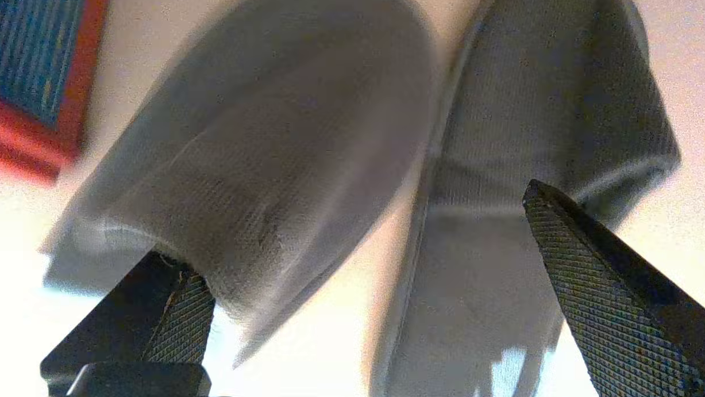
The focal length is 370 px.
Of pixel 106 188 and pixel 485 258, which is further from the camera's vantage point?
pixel 485 258

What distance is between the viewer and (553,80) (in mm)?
197

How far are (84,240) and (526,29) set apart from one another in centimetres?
23.8

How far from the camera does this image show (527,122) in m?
0.195

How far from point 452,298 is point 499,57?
12.8 cm

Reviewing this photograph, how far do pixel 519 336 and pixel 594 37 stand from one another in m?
0.166

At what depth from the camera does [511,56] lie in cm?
19.3

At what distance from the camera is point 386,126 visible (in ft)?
0.560

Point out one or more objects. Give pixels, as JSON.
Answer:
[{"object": "blurred slipper", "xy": [262, 165]}]

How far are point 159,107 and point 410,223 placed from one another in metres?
0.129

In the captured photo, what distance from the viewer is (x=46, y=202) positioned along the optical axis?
0.537 ft

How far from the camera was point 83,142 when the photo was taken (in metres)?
0.164

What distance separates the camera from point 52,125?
0.151 meters

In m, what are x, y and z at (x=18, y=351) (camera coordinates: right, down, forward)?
(-0.142, 0.065, 0.159)

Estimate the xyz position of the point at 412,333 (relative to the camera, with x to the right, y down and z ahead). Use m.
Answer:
(0.032, 0.071, 0.195)

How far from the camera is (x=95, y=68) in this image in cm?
16.3

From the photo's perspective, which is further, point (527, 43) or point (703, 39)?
point (703, 39)

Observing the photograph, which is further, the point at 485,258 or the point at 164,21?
the point at 485,258
